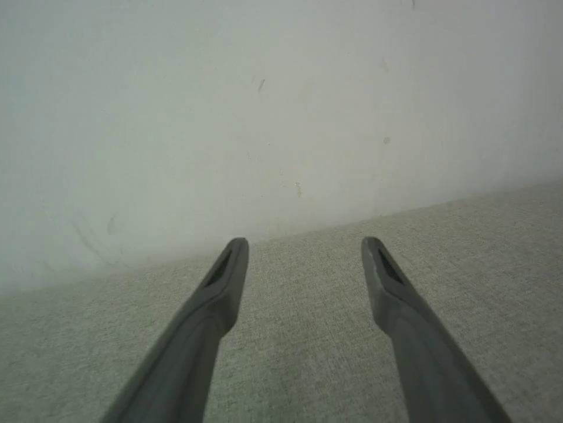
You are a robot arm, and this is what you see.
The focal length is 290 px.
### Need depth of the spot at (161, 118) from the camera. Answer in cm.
30.6 centimetres

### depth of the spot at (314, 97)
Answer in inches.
12.9 inches

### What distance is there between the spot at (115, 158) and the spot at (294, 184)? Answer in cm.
19.8 centimetres

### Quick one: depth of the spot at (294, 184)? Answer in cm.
37.5 centimetres

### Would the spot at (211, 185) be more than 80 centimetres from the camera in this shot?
no

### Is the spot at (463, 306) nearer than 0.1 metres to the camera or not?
no

